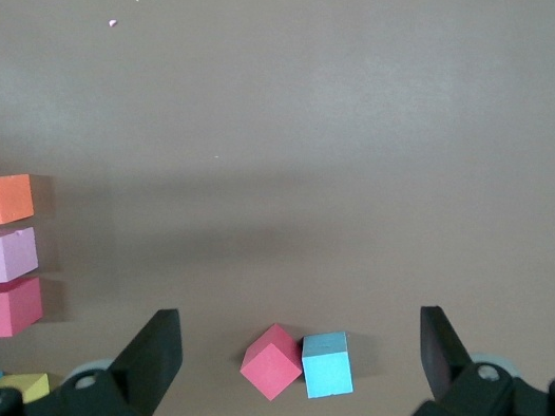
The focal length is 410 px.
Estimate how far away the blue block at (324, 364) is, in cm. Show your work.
Actual size ≈ 6.4 cm
Opposite edges: (303, 368), (350, 361)
Size in pixels = sqrt((350 - 303)^2 + (368 - 361)^2) = 48 px
Depth = focal length * actual size / size in pixels = 410 * 6.4 / 48 = 54.7 cm
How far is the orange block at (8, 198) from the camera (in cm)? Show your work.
Actual size ≈ 5.9 cm
Opposite edges: (6, 176), (11, 221)
Size in pixels = sqrt((11 - 6)^2 + (221 - 176)^2) = 45 px
Depth = focal length * actual size / size in pixels = 410 * 5.9 / 45 = 53.8 cm
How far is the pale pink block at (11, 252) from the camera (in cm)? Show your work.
Actual size ≈ 6.5 cm
Opposite edges: (11, 229), (13, 278)
Size in pixels = sqrt((13 - 11)^2 + (278 - 229)^2) = 49 px
Depth = focal length * actual size / size in pixels = 410 * 6.5 / 49 = 54.4 cm
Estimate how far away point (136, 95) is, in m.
0.564
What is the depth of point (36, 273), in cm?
58.1
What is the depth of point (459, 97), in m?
0.574
